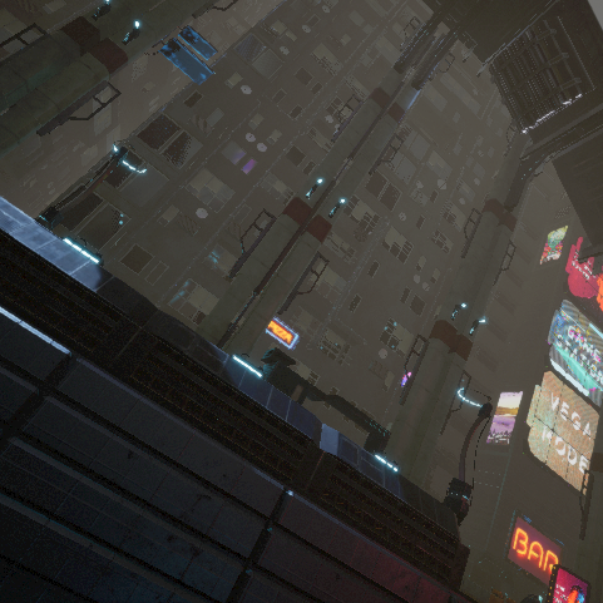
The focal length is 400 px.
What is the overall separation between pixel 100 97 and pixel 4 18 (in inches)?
246

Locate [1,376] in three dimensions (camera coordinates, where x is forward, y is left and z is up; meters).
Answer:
(8.41, 6.11, -1.52)

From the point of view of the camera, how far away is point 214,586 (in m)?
9.15

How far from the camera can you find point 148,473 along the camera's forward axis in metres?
9.10

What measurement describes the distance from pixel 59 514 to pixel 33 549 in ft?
2.21

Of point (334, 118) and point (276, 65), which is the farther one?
point (334, 118)

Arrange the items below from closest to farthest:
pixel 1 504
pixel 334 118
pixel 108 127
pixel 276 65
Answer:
pixel 1 504
pixel 276 65
pixel 334 118
pixel 108 127

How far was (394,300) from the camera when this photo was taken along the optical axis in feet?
89.0

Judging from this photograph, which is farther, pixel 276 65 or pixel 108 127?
pixel 108 127

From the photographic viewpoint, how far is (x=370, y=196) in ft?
92.8

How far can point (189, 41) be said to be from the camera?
18.5 metres

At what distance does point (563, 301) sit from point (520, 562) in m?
19.8

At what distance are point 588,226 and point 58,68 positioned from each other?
91.9 feet

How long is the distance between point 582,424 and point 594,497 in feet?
36.0

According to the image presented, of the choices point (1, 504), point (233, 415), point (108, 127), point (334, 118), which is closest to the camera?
point (1, 504)

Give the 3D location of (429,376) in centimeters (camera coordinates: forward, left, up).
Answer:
(1829, -586, -341)

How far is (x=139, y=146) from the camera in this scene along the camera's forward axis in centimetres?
2069

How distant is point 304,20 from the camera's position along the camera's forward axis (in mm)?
27401

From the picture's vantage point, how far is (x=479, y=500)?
27.1 m

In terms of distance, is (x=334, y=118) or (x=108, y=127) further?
(x=108, y=127)

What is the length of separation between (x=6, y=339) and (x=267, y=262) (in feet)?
30.6

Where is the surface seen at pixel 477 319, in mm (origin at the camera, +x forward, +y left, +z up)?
(20370, -9020, -869)

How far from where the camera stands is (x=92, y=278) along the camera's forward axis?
10238mm
